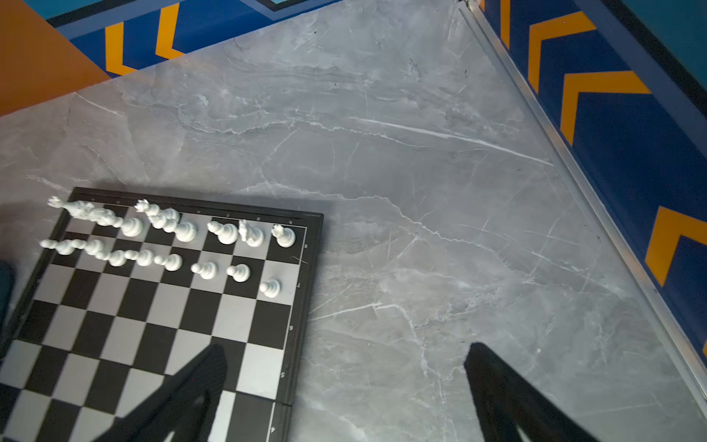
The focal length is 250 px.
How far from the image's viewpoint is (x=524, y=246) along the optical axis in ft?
0.795

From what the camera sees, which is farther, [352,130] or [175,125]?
[175,125]

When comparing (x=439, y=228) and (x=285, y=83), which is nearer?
(x=439, y=228)

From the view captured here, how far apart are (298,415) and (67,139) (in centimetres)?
47.4

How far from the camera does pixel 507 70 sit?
33.6 centimetres

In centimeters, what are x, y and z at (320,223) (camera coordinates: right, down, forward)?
(-2.5, 0.9, 25.2)

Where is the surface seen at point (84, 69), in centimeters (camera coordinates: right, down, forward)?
(-40.4, -20.9, 38.3)

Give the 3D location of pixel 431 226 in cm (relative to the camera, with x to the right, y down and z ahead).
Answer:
(9.0, 1.2, 25.9)

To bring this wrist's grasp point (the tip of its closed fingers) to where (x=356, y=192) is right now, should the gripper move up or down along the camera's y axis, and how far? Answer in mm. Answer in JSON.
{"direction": "up", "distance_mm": 73}

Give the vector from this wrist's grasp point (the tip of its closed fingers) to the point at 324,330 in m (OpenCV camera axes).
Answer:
(-0.019, 0.056, 0.146)

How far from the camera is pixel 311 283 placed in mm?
235

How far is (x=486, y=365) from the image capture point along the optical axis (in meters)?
0.082

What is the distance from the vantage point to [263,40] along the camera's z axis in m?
0.375

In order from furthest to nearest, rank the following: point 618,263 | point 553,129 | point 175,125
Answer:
1. point 175,125
2. point 553,129
3. point 618,263

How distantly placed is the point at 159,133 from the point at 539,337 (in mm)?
492

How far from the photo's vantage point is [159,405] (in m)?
0.065

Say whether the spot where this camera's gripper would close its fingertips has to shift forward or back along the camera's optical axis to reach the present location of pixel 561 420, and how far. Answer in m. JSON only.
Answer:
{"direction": "back", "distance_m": 0.035}

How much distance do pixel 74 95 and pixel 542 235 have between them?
0.667 meters

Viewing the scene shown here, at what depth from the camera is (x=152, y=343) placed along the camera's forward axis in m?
0.235

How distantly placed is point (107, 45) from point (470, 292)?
574 millimetres

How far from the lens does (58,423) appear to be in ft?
0.735

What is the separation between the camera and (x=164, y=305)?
0.246 m

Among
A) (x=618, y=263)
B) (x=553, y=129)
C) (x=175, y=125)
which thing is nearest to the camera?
(x=618, y=263)

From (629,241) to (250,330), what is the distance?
40.3cm

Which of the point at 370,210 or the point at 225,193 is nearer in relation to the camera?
the point at 370,210

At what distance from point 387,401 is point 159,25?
0.532m

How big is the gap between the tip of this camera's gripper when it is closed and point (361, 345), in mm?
154
